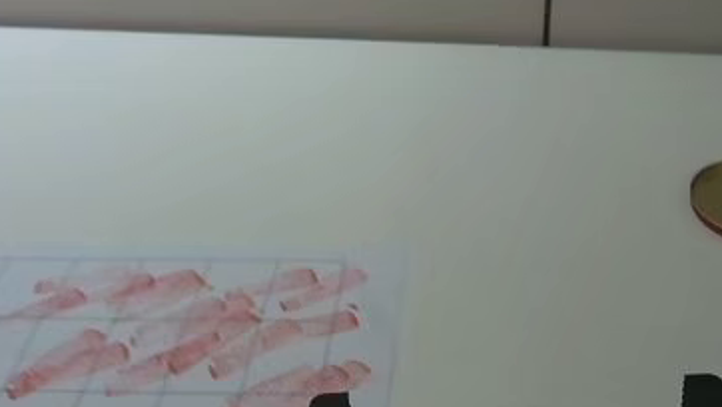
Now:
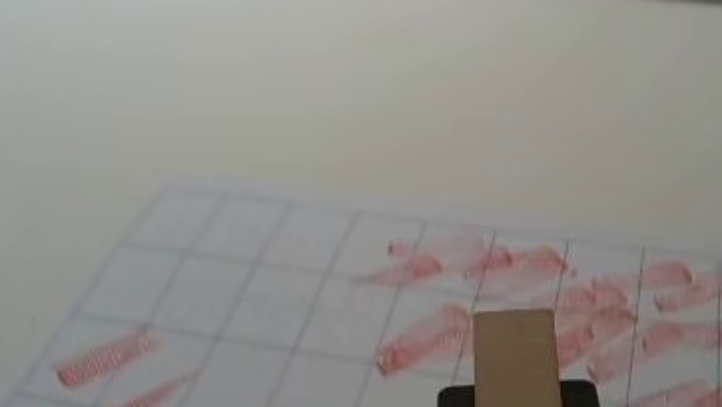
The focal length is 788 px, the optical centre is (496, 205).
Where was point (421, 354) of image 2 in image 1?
[53, 375]
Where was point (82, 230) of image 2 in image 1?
out of view
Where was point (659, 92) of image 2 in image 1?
[313, 125]
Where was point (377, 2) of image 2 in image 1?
[56, 66]
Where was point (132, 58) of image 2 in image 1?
out of view
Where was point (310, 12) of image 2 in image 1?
out of view
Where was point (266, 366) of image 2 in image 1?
out of view
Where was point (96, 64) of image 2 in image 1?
out of view
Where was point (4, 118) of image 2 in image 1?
out of view
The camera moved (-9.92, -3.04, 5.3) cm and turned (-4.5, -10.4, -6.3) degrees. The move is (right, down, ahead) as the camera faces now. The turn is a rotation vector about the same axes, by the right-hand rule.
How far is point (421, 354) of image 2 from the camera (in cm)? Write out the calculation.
Match in image 1: (53, 375)
Lens distortion: small
Corrected for the turn = (53, 375) rotated by (4.5, 10.4, 6.3) degrees = (218, 263)
Shift in x = 218 − 421 = -203 px
Pixels from centre = 218 − 496 = -278 px
Depth = (focal length × move right − pixels from centre × move ahead) ÷ shift = (788 × (-9.92) − (-278) × 5.3) ÷ (-203) = (-7816.96 − (-1473.4)) ÷ (-203) = -6343.56 ÷ (-203) = 31.2 cm
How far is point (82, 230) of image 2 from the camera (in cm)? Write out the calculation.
Match in image 1: out of view, so can't triangulate
Estimated depth ≈ 35.2 cm
